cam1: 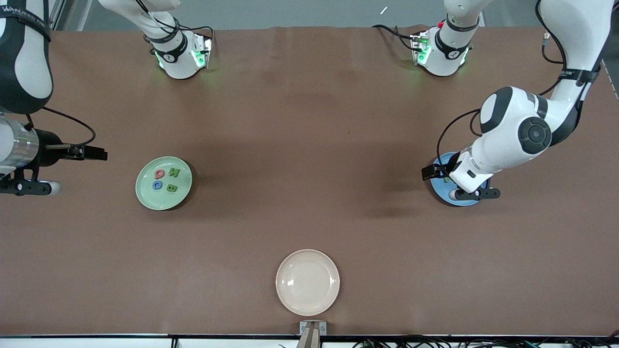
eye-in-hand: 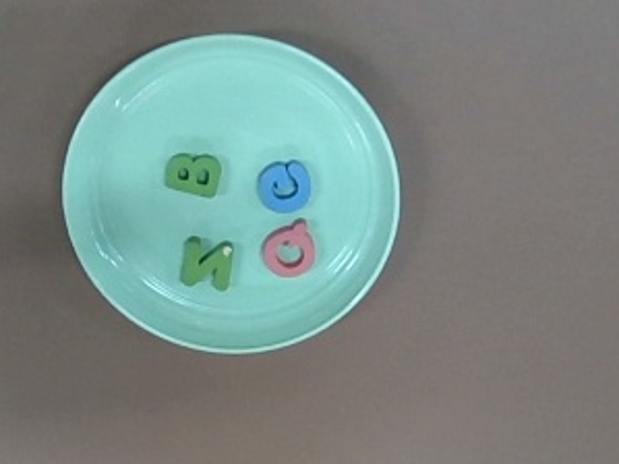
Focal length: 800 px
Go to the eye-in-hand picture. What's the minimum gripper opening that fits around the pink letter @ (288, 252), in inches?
1.3 inches
